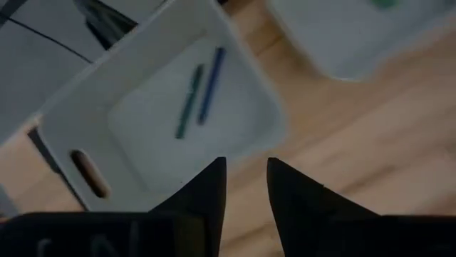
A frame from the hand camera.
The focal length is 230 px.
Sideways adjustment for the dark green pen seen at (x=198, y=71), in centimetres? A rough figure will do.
Should be 5 centimetres left.

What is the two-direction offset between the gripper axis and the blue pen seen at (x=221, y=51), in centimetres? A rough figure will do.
Shift 2 centimetres left and 5 centimetres up.

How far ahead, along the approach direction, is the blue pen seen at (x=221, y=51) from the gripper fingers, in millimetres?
It's 170 millimetres.

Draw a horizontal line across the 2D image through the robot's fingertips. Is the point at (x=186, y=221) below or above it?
In the 2D image, the point at (x=186, y=221) is below the robot's fingertips.

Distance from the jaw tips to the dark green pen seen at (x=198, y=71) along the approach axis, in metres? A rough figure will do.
Estimated 0.17 metres.

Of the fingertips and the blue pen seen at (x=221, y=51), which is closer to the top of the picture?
The blue pen seen at (x=221, y=51) is nearer the top of the picture than the fingertips.

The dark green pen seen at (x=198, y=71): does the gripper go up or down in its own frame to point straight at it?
The gripper should go up.

